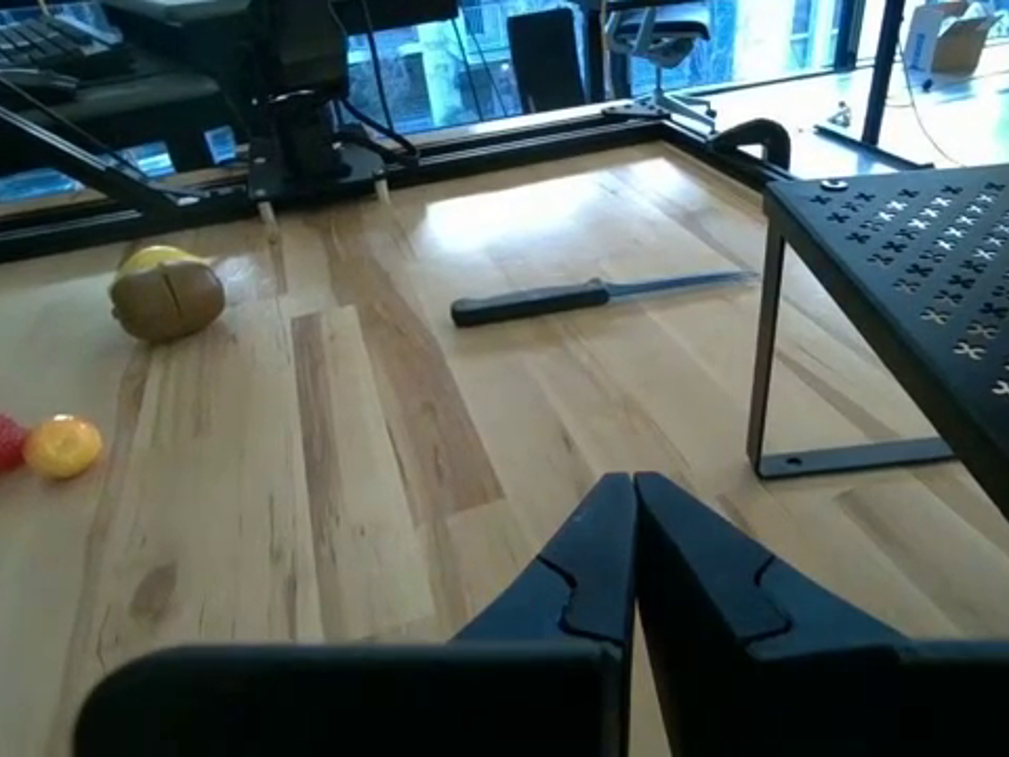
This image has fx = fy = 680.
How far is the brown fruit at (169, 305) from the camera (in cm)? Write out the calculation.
True span ≈ 4.8 cm
Opposite edges: (158, 266), (178, 337)
Span in the image = √((178 - 158)² + (337 - 266)²) = 74 px
Depth = focal length × true span / span in the image = 680 × 4.8 / 74 = 44.1 cm
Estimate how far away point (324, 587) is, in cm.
28.4
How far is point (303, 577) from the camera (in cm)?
28.8
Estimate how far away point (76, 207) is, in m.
0.64
